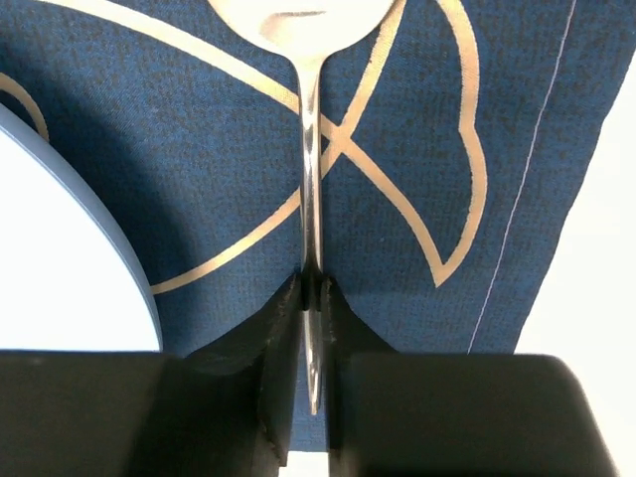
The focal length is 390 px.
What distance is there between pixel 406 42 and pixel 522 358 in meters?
0.090

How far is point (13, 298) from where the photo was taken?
0.145m

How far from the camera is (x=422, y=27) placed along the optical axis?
0.323 feet

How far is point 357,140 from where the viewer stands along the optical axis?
0.379 ft

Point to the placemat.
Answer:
[417, 119]

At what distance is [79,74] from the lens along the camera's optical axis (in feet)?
0.347

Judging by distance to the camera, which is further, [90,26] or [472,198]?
[472,198]

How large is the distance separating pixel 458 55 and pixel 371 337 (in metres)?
0.076

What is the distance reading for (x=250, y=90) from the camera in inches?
4.26

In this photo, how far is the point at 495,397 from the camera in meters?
0.031

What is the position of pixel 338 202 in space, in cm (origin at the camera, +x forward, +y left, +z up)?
(12.7, -0.4, 1.1)

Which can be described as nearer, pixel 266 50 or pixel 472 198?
pixel 266 50

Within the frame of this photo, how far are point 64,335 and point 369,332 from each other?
0.425 ft

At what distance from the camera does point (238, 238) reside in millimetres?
136

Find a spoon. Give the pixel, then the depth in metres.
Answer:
[310,149], 0.114 metres

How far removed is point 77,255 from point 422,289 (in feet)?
0.394

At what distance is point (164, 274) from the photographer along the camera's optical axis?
0.145 meters

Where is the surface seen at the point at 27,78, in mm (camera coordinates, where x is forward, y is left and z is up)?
(106, 83, 43)
